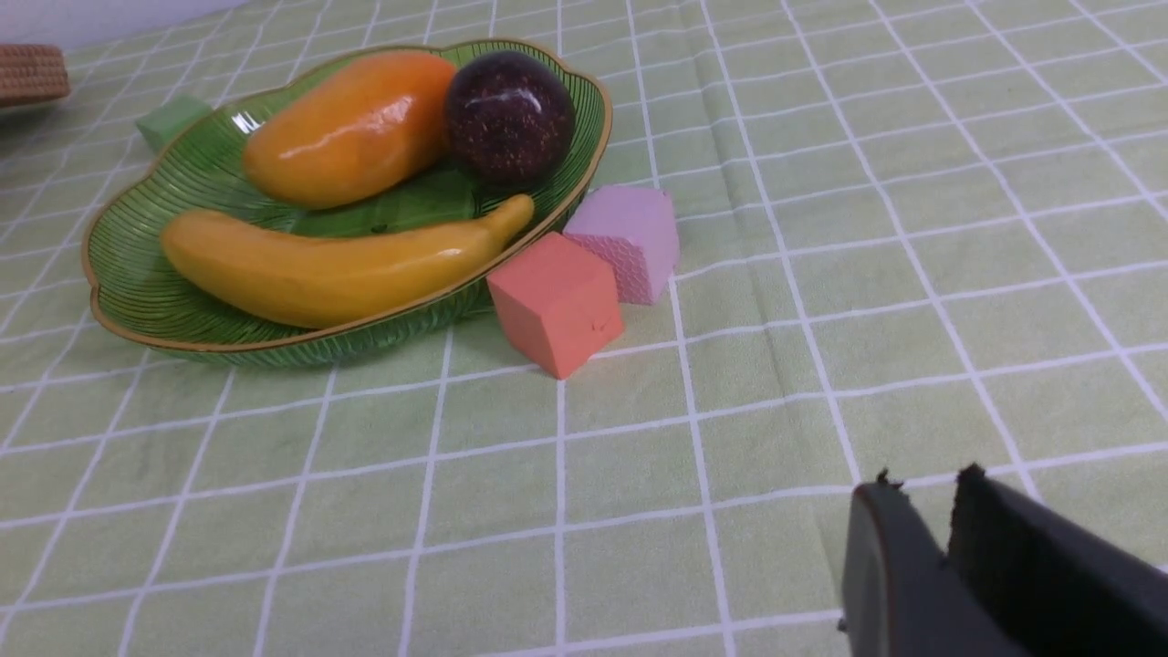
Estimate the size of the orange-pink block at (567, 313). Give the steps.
Real size ≈ 4.8 cm
Opposite edges: (519, 254), (598, 351)
Size in pixels = √((598 - 519)² + (351 - 254)²) = 125 px
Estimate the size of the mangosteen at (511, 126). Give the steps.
Real size ≈ 6.1 cm
Opposite edges: (497, 51), (523, 188)
Size in pixels = √((523 - 497)² + (188 - 51)²) = 139 px
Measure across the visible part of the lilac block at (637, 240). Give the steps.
Real size ≈ 4.7 cm
Opposite edges: (595, 190), (669, 277)
Size in pixels = √((669 - 595)² + (277 - 190)²) = 114 px
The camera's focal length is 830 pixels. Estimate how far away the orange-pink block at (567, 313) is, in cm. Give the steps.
Distance = focal length × real size / size in pixels = 830 × 4.8 / 125 = 31.9 cm
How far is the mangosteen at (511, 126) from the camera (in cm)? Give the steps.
Distance = focal length × real size / size in pixels = 830 × 6.1 / 139 = 36.4 cm
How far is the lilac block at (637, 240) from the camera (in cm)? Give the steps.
Distance = focal length × real size / size in pixels = 830 × 4.7 / 114 = 34.2 cm
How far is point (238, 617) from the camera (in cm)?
26.7
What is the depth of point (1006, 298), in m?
0.303
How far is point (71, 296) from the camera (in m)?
0.428
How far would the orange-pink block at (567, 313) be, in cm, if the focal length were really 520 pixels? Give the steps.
Distance = focal length × real size / size in pixels = 520 × 4.8 / 125 = 20.0 cm
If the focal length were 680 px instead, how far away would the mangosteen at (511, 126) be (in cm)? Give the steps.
Distance = focal length × real size / size in pixels = 680 × 6.1 / 139 = 29.8 cm
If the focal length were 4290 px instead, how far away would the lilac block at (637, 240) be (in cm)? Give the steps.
Distance = focal length × real size / size in pixels = 4290 × 4.7 / 114 = 176.9 cm
